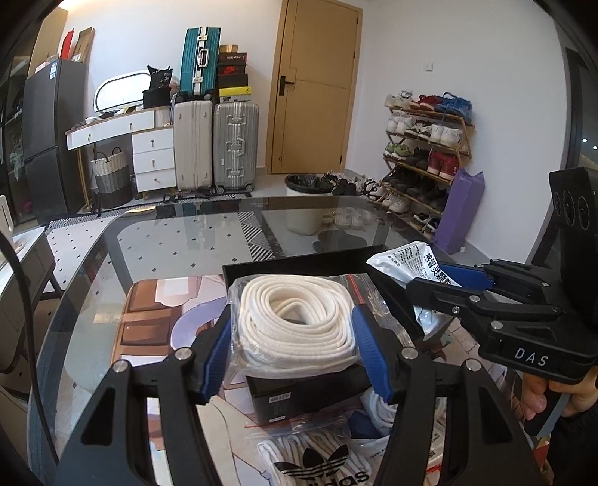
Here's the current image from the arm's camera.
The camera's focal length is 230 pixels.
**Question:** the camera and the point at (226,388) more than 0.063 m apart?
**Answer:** yes

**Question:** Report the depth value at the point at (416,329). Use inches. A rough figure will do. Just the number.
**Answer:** 5

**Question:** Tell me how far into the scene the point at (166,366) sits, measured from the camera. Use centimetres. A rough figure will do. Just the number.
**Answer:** 6

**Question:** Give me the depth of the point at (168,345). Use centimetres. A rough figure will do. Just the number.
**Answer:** 18

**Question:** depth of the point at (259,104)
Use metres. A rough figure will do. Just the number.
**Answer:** 2.02

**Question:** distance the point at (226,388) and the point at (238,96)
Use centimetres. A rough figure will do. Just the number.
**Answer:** 181

